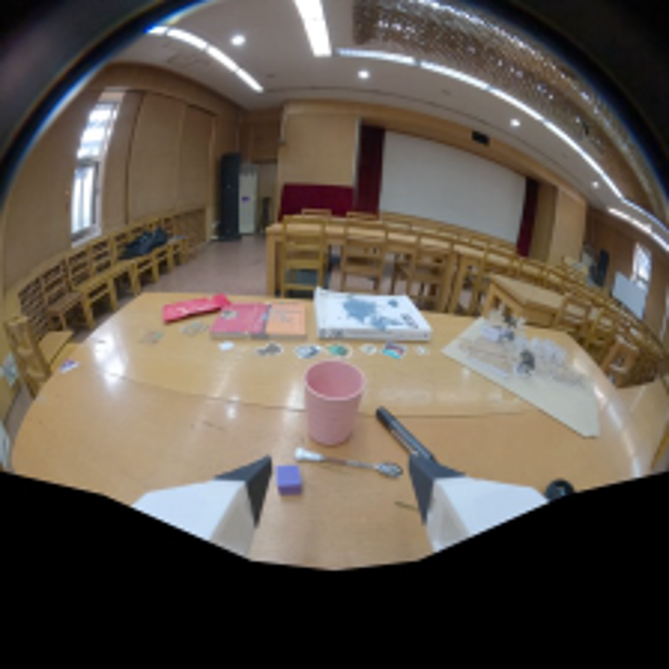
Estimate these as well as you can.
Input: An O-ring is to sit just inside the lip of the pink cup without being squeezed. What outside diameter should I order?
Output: about 0.075 metres
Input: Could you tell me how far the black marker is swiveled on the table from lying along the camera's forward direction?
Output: about 38°
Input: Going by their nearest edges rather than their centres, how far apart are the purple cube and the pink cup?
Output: about 0.061 metres
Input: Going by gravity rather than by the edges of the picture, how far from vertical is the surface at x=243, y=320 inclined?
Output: about 89°
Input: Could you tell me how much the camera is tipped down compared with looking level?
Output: about 30°
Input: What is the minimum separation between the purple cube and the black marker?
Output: about 0.155 metres
